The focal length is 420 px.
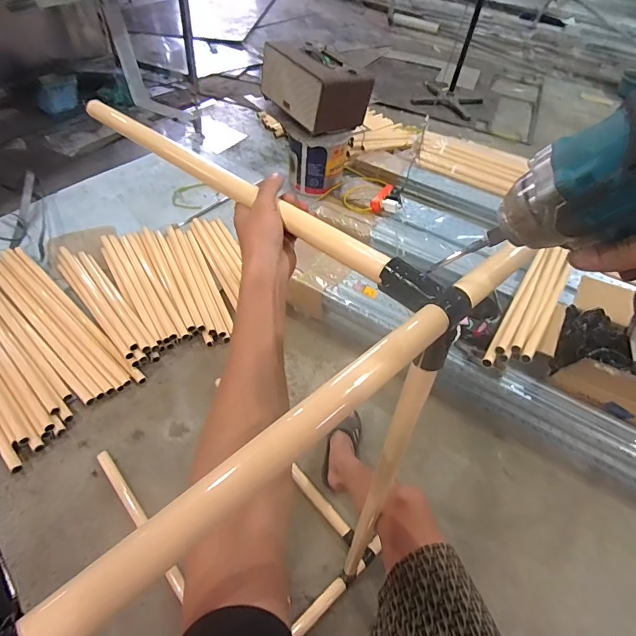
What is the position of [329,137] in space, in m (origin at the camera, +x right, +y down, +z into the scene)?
(0.048, -0.746, 1.730)

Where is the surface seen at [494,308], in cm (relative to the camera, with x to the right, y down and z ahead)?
(57.4, -3.2, 136.5)

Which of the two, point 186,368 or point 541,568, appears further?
point 186,368

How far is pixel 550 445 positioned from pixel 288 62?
5.193 feet

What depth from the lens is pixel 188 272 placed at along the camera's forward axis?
152.8cm

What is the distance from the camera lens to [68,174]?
2082mm

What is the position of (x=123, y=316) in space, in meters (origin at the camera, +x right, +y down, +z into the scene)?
(-0.628, -0.005, 1.353)

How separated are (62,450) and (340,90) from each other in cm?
150.0

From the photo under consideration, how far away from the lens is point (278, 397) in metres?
0.374

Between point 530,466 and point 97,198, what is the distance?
1939 millimetres

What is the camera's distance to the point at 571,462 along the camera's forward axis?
3.954 feet

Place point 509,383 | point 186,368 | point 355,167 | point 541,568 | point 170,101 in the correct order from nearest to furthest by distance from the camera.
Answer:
point 541,568, point 509,383, point 186,368, point 355,167, point 170,101

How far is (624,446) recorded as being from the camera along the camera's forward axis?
108.3cm

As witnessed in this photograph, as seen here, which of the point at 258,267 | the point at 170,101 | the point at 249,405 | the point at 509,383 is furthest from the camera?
the point at 170,101

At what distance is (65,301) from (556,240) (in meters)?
1.514

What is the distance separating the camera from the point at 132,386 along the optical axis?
123.1 cm

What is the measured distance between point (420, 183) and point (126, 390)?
1583 mm

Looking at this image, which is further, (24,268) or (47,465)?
(24,268)

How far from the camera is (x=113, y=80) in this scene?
7.792 ft

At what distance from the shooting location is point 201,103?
8.383 feet

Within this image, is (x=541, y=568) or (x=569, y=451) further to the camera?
(x=569, y=451)

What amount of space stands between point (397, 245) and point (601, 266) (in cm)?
130.4

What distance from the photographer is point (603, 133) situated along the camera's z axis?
0.236 meters
